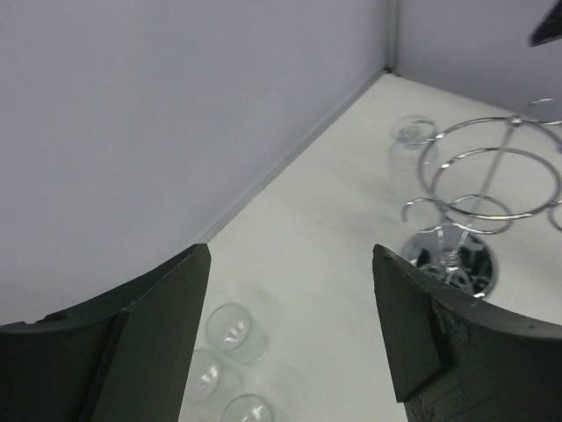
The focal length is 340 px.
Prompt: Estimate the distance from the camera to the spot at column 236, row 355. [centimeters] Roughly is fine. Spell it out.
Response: fifty-four centimetres

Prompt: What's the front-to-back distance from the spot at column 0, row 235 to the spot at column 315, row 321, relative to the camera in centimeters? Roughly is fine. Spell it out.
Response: eleven centimetres

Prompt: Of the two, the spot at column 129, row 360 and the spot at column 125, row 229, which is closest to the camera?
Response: the spot at column 129, row 360

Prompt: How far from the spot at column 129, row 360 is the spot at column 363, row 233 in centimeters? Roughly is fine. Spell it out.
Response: fifty-nine centimetres

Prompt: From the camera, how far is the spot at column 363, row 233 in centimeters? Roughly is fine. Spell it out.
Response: sixty-four centimetres

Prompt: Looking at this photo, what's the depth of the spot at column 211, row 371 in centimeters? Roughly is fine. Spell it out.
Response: fifty-four centimetres

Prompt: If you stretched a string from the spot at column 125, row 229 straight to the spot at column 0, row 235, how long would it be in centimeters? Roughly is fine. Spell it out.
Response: seventeen centimetres

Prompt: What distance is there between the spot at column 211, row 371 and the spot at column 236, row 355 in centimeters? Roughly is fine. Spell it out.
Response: five centimetres

